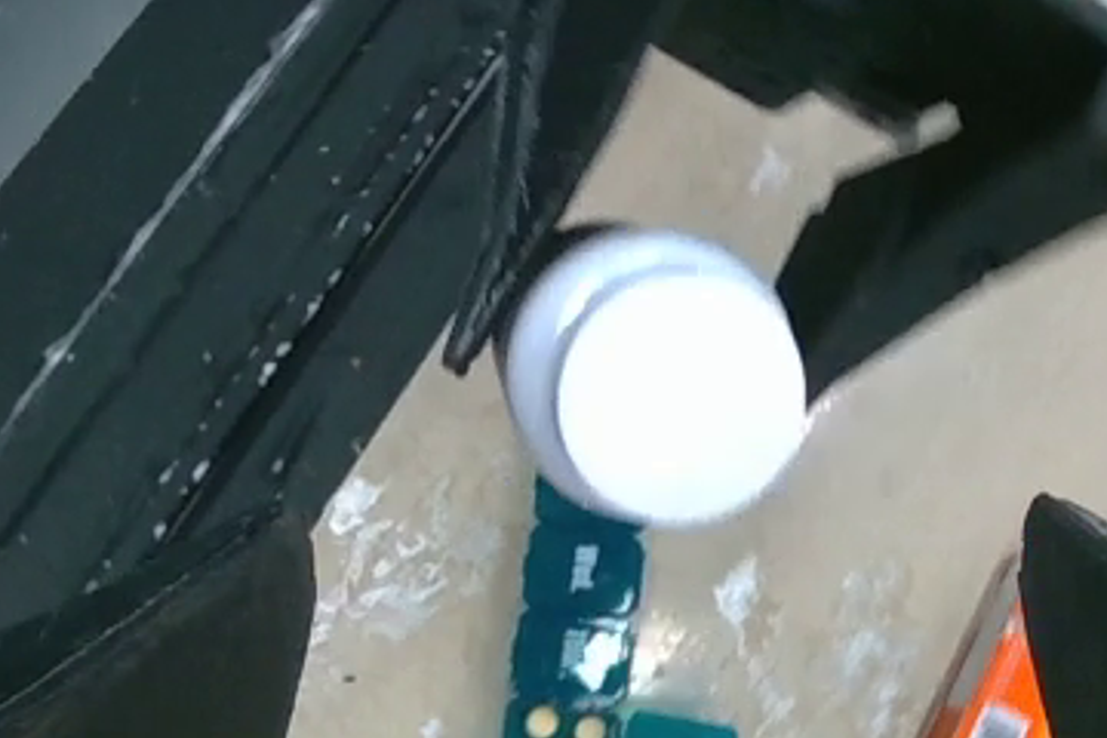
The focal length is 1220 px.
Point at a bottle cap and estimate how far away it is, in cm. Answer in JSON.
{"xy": [659, 373], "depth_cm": 18.2}
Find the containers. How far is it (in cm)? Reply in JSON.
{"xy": [582, 674], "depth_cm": 40.2}
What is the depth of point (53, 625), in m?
0.101
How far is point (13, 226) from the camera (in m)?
0.407
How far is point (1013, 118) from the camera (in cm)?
19.7
